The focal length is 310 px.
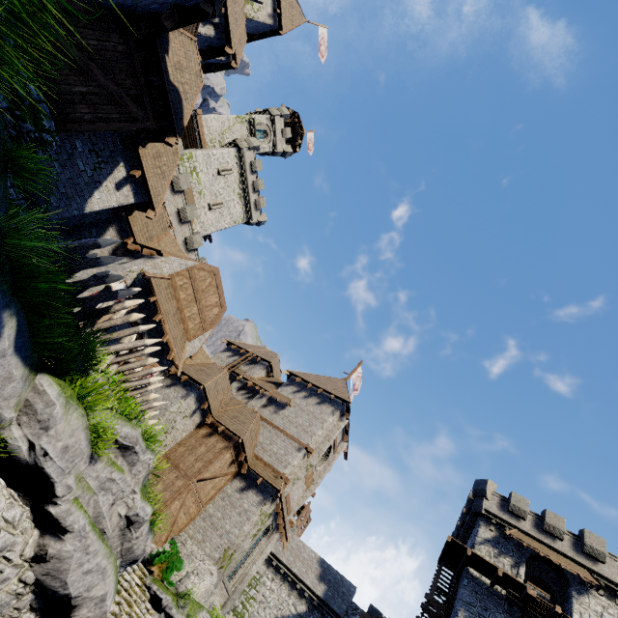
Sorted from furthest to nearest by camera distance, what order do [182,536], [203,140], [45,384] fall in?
[203,140]
[182,536]
[45,384]

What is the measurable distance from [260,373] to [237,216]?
24406mm

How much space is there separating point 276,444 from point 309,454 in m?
2.61

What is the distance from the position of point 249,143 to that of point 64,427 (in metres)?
43.2

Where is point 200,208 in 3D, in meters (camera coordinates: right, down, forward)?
(-13.72, -12.75, 39.03)

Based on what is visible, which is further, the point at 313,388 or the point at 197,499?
the point at 313,388

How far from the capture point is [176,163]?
16312 millimetres

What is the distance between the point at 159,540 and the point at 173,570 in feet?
8.67

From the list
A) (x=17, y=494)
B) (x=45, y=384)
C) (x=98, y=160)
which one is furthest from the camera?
(x=98, y=160)

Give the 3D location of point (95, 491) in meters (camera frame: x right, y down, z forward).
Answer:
(-5.31, 4.54, 7.67)

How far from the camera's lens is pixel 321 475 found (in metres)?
26.0

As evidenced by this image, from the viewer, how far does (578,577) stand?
2303 centimetres

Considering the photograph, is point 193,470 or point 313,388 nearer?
point 193,470

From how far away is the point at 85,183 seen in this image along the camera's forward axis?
1237 cm

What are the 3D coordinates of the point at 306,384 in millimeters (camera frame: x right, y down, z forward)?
(-226, 7087, 28891)

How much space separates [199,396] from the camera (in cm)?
2073

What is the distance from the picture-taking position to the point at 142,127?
1059cm

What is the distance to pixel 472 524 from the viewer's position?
27.8 meters

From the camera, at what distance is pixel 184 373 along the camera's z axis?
21.1 meters

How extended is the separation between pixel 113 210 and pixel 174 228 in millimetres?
16460

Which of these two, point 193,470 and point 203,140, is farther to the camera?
point 203,140

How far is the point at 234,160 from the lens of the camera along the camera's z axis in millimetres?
41062

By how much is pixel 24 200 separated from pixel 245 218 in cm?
3577
